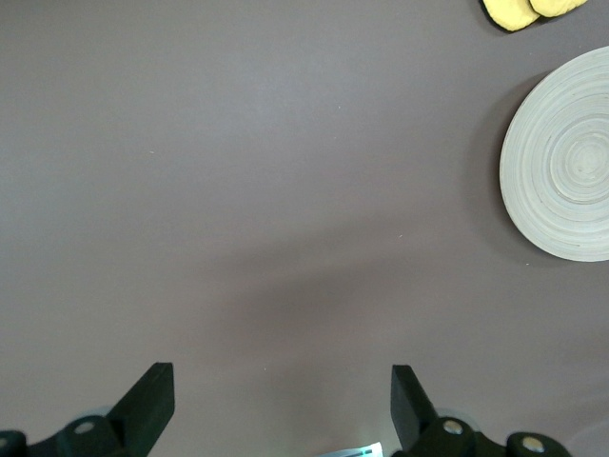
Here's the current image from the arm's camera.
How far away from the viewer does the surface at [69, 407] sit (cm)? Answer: I'd estimate 62 cm.
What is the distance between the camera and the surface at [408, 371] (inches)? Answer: It's roughly 6 in from the lens.
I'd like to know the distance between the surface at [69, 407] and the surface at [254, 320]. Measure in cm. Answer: About 36 cm.
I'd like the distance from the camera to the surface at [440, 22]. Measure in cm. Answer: Depth: 51 cm.
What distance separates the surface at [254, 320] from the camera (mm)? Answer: Looks like 594 mm.
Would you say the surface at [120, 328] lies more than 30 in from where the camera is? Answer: no
